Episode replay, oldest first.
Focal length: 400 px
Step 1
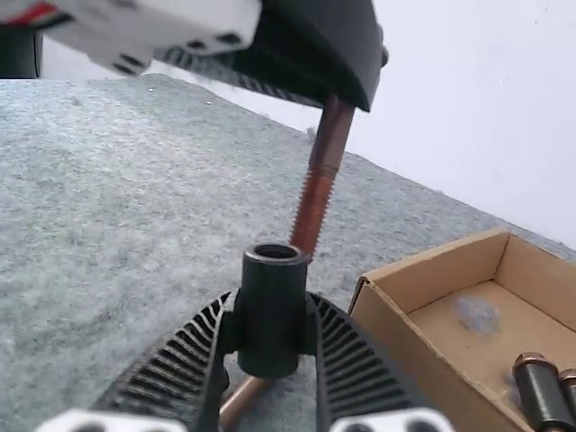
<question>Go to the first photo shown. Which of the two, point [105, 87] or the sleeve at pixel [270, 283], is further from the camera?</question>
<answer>point [105, 87]</answer>
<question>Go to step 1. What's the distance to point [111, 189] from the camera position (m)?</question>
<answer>approx. 0.314 metres</answer>
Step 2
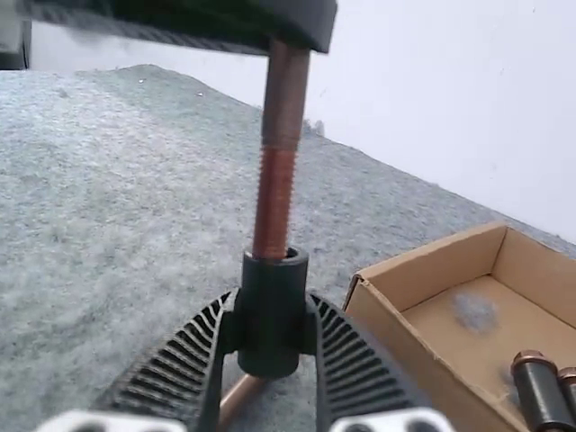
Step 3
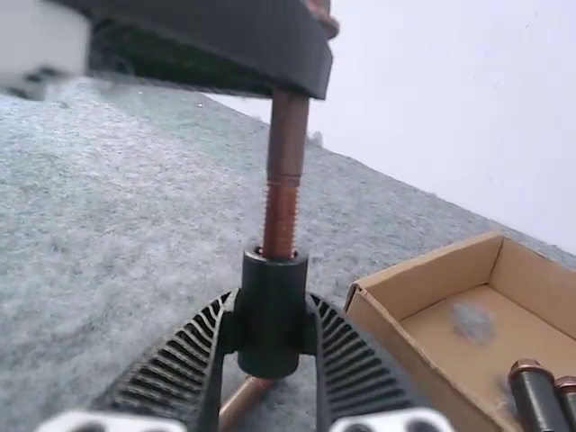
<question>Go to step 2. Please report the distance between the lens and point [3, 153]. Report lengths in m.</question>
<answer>approx. 0.317 metres</answer>
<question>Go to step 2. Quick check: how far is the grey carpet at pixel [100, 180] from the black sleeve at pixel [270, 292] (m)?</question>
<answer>approx. 0.249 metres</answer>
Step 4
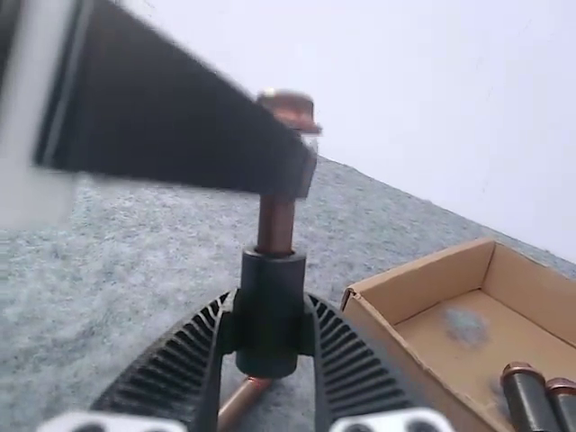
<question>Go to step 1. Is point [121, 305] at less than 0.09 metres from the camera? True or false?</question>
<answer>false</answer>
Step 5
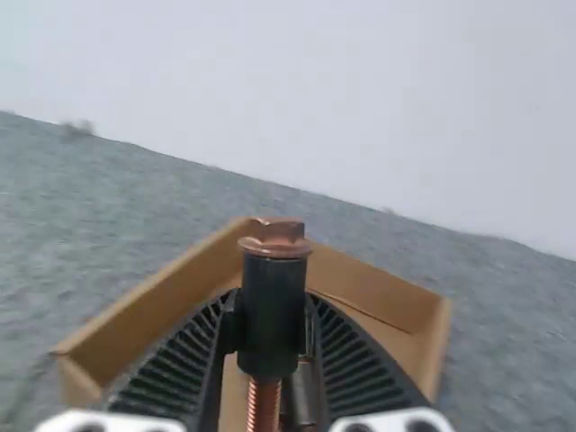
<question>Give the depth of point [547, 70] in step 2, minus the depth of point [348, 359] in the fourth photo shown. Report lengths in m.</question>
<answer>0.259 metres</answer>
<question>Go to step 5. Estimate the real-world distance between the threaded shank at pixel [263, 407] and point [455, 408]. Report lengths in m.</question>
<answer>approx. 0.154 metres</answer>
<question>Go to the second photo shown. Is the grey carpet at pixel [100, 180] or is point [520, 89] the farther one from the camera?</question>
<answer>point [520, 89]</answer>
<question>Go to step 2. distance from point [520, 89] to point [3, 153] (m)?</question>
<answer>approx. 0.440 metres</answer>
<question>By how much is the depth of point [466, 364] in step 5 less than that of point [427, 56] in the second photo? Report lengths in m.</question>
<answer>0.157 metres</answer>
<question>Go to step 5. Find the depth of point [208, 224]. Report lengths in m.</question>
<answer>approx. 0.343 metres</answer>
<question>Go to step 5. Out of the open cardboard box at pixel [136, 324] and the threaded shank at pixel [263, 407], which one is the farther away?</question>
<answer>the open cardboard box</answer>
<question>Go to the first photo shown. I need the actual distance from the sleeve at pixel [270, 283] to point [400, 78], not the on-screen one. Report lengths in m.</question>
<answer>approx. 0.393 metres</answer>
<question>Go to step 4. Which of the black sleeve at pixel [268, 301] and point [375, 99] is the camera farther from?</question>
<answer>point [375, 99]</answer>
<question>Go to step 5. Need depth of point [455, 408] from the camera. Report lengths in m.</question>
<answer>approx. 0.229 metres</answer>
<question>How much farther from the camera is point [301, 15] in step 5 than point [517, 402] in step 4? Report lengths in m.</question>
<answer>0.160 metres</answer>
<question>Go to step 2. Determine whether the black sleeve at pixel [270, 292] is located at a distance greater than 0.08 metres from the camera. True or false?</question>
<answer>true</answer>
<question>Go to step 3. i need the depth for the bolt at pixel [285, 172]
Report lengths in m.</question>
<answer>approx. 0.107 metres</answer>
